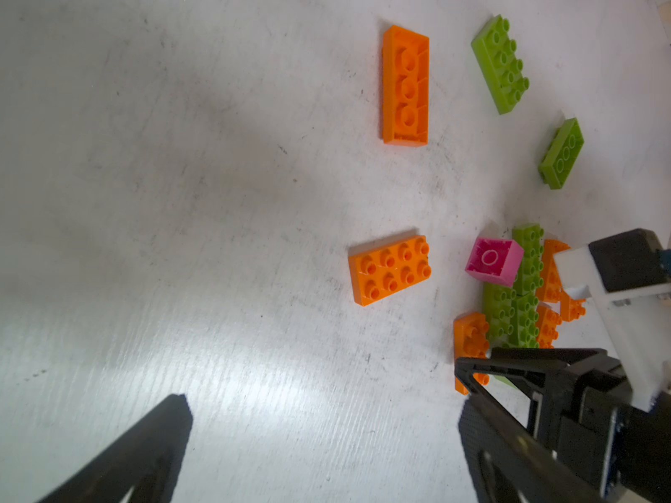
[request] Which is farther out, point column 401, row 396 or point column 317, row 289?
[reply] point column 401, row 396
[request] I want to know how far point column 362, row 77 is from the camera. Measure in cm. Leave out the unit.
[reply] 18.1
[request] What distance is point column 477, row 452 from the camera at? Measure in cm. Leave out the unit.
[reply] 8.7
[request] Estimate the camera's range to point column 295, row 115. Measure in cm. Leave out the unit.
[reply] 16.0
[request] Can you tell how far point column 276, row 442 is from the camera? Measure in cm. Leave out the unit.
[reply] 17.4
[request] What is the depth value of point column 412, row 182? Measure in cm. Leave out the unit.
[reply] 21.1
